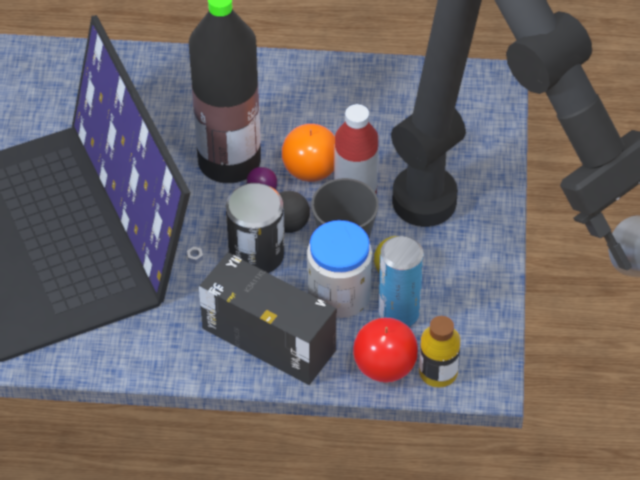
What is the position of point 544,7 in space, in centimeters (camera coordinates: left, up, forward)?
(-25.3, 26.2, 228.7)

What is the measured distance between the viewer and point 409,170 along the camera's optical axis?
8.801ft

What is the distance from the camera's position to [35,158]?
2788mm

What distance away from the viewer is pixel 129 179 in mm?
2656

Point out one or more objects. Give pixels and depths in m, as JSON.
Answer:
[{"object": "jar", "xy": [340, 267], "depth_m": 2.549}, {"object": "can", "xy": [401, 280], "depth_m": 2.538}]

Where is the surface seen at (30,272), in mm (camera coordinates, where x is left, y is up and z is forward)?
(381, -43, 2668)

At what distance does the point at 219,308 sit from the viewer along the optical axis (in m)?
2.561

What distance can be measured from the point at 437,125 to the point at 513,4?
33.1cm

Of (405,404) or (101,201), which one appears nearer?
(405,404)

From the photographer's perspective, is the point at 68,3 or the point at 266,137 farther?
the point at 68,3

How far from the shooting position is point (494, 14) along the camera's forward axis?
419.2cm

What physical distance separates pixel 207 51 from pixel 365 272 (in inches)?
13.65

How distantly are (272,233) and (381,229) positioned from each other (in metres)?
0.182

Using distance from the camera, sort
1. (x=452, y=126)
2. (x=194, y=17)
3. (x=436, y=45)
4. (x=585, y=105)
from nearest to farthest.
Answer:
(x=585, y=105) → (x=436, y=45) → (x=452, y=126) → (x=194, y=17)

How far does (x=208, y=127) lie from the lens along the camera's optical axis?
2.695 m

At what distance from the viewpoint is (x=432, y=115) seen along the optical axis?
2565 millimetres

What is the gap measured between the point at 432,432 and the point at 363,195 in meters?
0.973

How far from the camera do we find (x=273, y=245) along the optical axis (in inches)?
103.76
